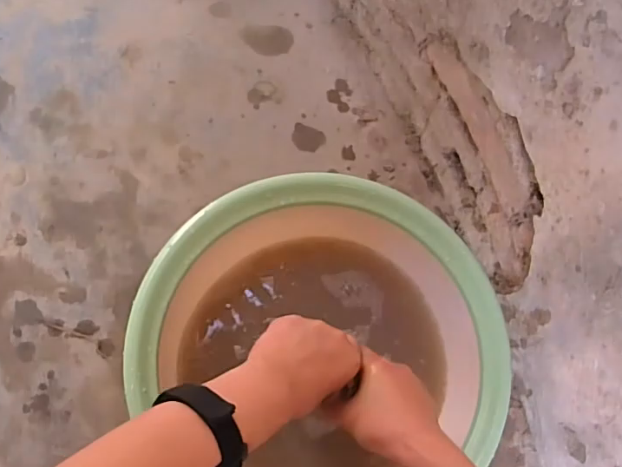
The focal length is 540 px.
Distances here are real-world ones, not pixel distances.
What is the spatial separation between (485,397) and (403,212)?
0.202 meters

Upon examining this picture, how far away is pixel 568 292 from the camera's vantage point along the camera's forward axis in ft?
1.614

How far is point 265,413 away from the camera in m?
0.339

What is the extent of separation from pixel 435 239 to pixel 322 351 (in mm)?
199

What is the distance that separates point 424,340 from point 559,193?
0.701ft

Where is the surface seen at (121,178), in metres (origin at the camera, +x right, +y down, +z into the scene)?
(-0.233, -0.074, 0.640)

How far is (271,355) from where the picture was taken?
38.1cm

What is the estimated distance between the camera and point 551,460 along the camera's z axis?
56.0cm

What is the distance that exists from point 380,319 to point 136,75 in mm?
462

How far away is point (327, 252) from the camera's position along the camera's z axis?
1.943ft

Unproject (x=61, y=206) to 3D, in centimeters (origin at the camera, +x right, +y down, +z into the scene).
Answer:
(-30.5, -4.1, 61.4)

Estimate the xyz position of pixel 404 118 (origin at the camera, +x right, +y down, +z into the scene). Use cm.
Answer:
(13.1, -16.0, 72.4)

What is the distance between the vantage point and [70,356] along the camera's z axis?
0.553 metres

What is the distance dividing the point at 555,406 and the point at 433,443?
25.1 centimetres

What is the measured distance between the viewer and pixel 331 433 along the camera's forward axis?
54.0cm

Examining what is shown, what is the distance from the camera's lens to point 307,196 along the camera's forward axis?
0.531 metres

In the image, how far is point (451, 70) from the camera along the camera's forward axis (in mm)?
597
